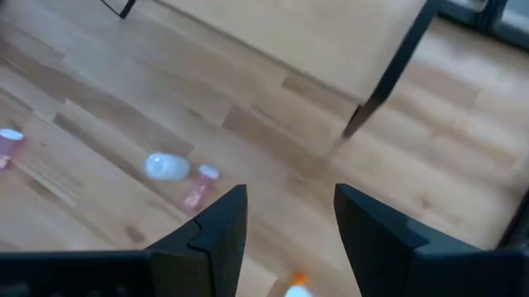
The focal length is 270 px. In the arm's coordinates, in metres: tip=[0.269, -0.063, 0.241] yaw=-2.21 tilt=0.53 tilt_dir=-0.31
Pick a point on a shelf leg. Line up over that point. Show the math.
Shelf leg: at (395, 70)
Where the gripper would land: (314, 189)
Error right in the image ≈ 0.063 m
Error up in the image ≈ 0.083 m
Image right, in the arm's axes = (cos(yaw), sin(yaw)) = (cos(-2.21), sin(-2.21)) = (-0.597, -0.803)
Image up, in the arm's axes = (-sin(yaw), cos(yaw)) = (0.803, -0.597)
Move = error right × image right + error up × image up = 0.063 × (-0.597, -0.803) + 0.083 × (0.803, -0.597) = (0.029, -0.100) m
Target = tip + move = (0.269, -0.063) + (0.029, -0.100) = (0.298, -0.163) m
Length of the move = √(0.029² + (-0.100)²) = 0.104 m
Lined up before the move (within 0.02 m)? 0.104 ≥ 0.02, so no
